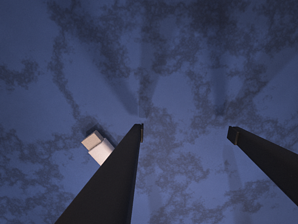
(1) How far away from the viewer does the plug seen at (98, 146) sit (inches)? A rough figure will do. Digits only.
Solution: 6
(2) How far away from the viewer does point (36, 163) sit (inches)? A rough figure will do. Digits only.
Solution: 7
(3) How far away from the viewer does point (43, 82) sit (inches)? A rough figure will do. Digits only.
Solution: 6
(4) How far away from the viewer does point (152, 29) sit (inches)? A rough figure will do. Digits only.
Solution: 5
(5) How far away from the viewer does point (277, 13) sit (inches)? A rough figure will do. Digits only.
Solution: 5
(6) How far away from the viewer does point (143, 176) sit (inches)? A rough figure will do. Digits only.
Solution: 7
